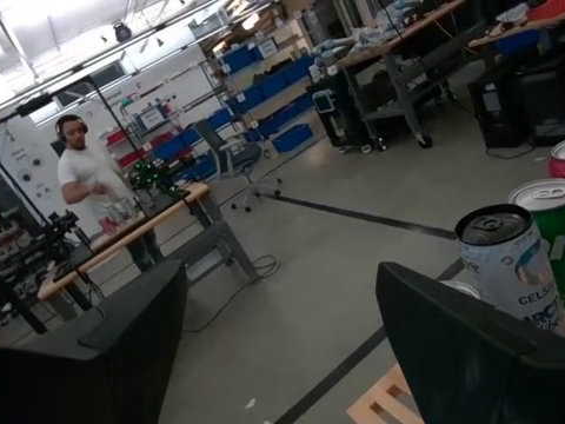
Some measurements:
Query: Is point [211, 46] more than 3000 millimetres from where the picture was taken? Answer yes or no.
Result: yes
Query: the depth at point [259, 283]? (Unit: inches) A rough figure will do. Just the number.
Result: 114
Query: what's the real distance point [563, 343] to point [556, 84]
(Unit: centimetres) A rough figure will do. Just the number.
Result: 290
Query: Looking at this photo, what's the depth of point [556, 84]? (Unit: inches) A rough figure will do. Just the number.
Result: 93
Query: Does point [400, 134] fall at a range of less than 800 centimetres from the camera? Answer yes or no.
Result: yes
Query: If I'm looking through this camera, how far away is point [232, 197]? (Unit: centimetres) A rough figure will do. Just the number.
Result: 479
